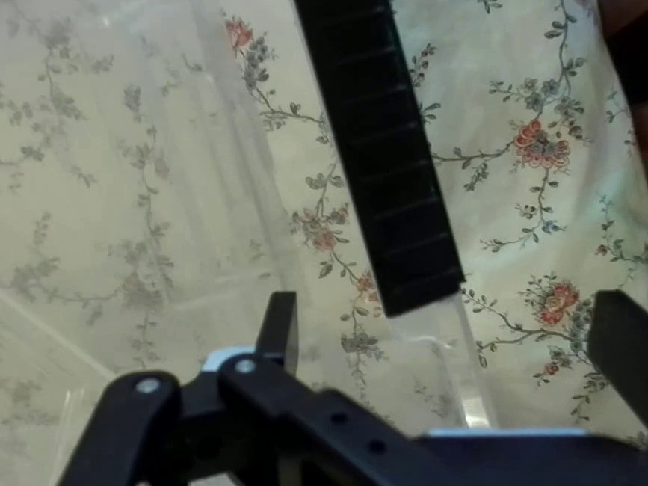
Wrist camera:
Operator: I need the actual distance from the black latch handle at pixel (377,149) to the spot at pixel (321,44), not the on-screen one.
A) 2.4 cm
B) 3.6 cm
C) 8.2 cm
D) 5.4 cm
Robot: B) 3.6 cm
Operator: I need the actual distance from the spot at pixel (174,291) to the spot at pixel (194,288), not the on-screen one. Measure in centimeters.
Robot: 2.0 cm
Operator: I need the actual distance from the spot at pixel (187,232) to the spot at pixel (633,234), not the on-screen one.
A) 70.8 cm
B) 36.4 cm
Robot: B) 36.4 cm
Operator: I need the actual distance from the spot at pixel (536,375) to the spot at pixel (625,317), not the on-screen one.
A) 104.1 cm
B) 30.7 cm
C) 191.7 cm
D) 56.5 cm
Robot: B) 30.7 cm
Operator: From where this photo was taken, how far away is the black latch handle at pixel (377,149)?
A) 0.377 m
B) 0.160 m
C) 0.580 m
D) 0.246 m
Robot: B) 0.160 m
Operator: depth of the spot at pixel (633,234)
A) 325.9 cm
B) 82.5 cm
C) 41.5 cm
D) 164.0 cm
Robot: C) 41.5 cm
